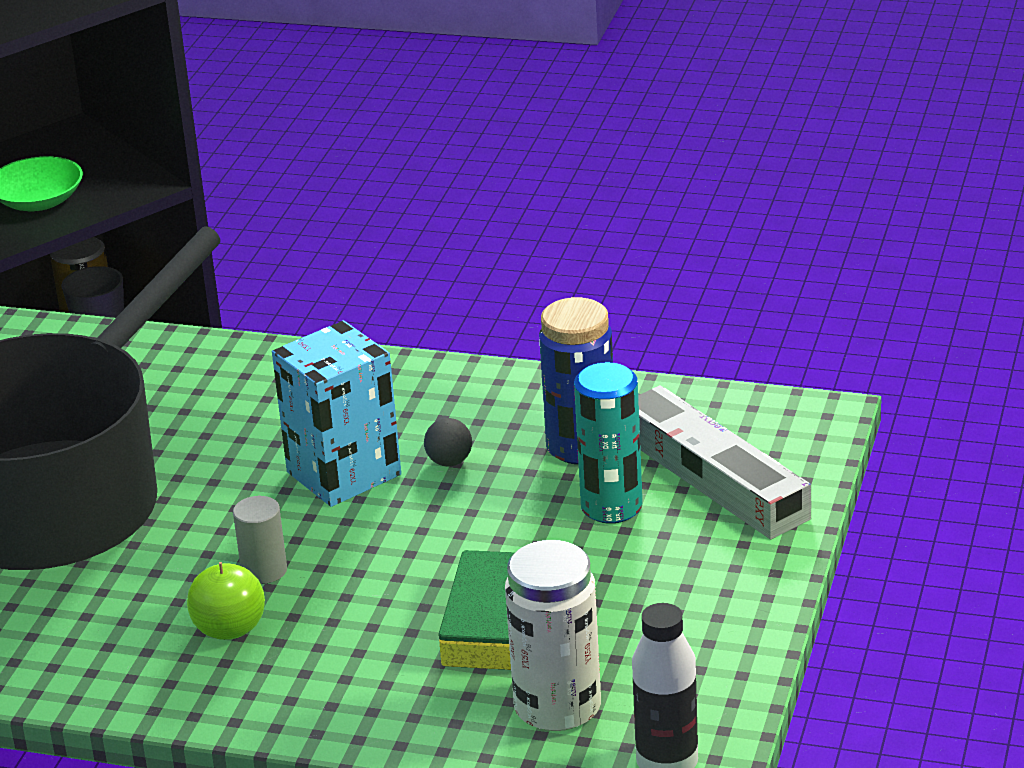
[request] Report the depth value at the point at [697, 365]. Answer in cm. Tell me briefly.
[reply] Roughly 407 cm from the viewpoint.
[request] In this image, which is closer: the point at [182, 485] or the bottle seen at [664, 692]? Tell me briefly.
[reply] Going with the bottle seen at [664, 692].
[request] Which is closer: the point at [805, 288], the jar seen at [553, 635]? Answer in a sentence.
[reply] The jar seen at [553, 635] is the nearer one.
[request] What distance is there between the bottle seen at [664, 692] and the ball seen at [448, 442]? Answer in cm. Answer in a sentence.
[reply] The distance is about 45 cm.
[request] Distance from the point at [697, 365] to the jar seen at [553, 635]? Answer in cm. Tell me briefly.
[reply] ~207 cm
